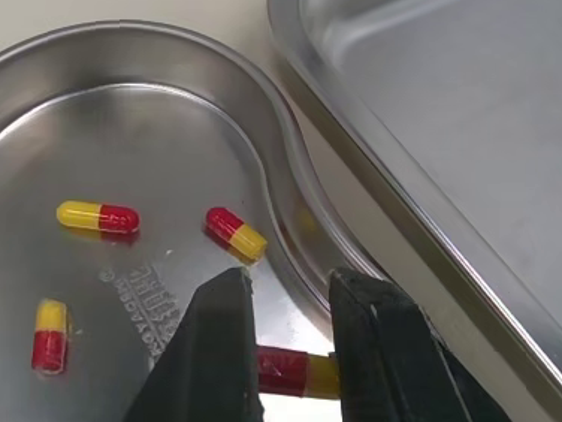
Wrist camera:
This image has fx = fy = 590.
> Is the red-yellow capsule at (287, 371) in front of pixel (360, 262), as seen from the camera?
yes
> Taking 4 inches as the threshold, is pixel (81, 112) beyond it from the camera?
yes
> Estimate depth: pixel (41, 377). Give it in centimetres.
Estimated at 14.1 centimetres.
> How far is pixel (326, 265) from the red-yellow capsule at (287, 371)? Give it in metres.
Looks like 0.060 metres.
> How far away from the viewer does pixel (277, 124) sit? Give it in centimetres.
That's 16.8 centimetres.
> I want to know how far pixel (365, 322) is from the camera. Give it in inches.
Looks like 3.1 inches.
